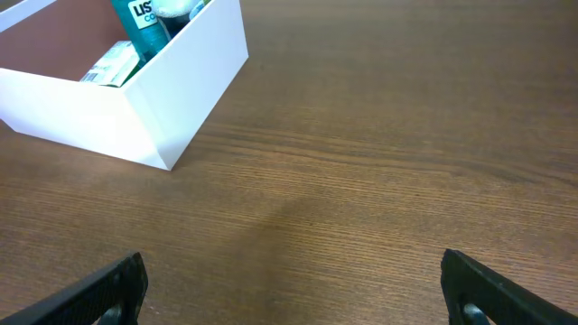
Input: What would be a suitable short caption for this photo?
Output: Open gripper near a box of items
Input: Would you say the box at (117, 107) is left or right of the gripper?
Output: Left.
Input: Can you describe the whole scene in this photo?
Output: An open white box with a few items in it, including a teal one with white lettering, sits at the upper left on a brown wood-grain surface. The rest of the surface is mostly bare. Two dark gripper fingers reach in from the bottom corners.
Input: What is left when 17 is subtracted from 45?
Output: 28
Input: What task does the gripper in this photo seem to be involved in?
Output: It seems to be putting items into a container or taking them out, though its jaws are empty now.
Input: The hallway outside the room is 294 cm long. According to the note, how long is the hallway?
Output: 294 cm
